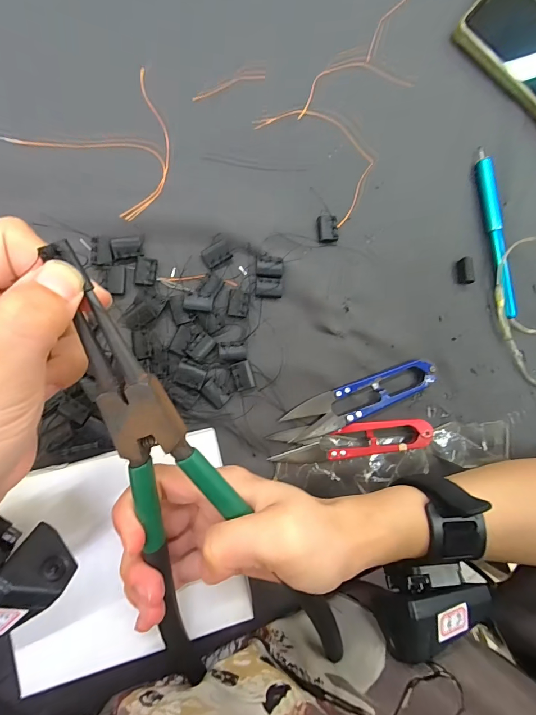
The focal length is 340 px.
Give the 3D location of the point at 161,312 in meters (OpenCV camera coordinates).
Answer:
(-0.075, -0.031, 0.242)

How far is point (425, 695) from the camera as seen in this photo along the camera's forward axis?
0.17 m

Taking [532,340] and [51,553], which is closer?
[51,553]

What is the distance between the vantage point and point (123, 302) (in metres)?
0.24

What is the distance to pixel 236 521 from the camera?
0.498 ft

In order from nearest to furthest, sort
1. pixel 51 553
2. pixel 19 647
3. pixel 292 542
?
pixel 292 542, pixel 51 553, pixel 19 647

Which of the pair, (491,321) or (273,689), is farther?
(491,321)

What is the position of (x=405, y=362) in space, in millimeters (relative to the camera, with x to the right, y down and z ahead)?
(104, 4, 261)

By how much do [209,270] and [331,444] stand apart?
0.15m

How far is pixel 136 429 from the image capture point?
14.4 centimetres

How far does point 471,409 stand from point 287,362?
0.15 meters

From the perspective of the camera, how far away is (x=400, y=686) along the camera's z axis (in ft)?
0.58

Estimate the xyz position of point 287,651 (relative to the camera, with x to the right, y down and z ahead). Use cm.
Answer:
(1.2, 18.2, 21.3)

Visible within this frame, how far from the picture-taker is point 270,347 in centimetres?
25.2

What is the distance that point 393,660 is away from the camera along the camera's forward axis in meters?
0.19

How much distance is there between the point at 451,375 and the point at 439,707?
0.19m

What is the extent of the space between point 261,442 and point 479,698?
16.9 centimetres

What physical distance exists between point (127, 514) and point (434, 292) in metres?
0.26

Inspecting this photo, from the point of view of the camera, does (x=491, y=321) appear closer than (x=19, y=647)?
No

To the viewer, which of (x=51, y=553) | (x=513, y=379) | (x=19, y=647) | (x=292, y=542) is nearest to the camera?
(x=292, y=542)

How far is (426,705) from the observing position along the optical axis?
16.8cm

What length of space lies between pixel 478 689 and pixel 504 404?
18.0 cm

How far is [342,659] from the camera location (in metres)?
0.20
